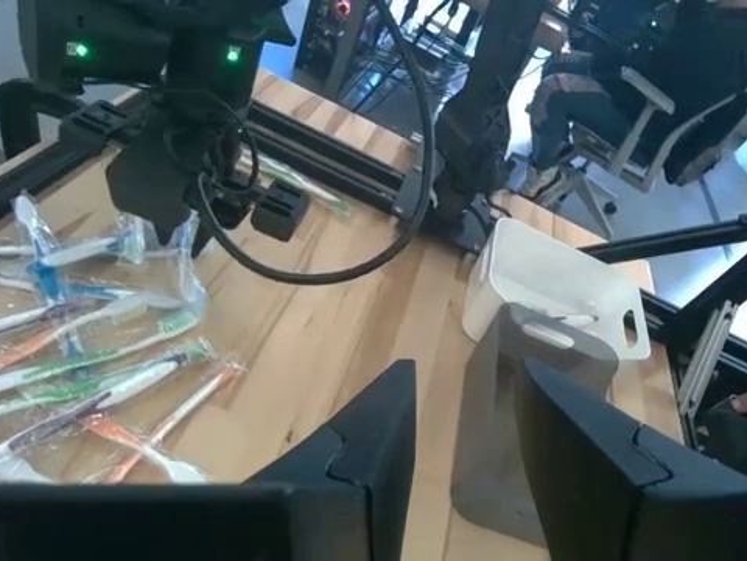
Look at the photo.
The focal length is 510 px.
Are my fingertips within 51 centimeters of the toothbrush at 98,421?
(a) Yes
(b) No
a
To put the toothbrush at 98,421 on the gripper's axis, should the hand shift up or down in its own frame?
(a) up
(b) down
b
